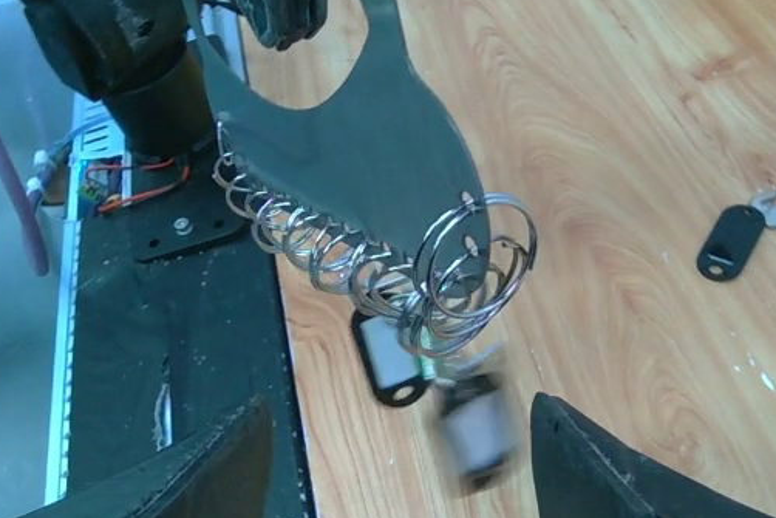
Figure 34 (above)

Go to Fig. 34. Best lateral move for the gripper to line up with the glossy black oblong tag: right.
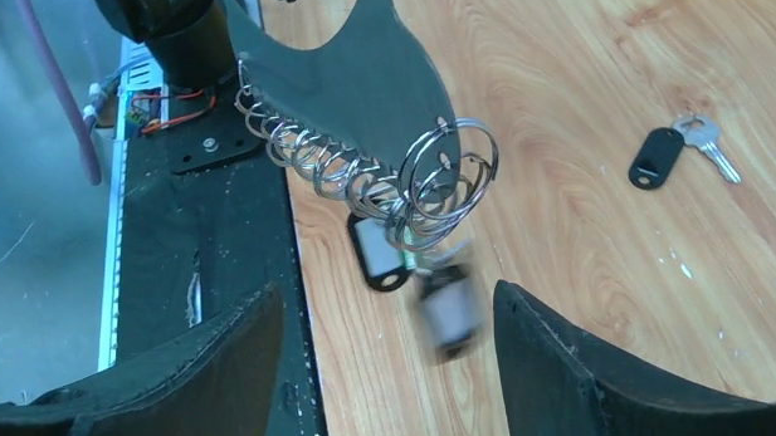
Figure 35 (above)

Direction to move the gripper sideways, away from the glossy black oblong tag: left.
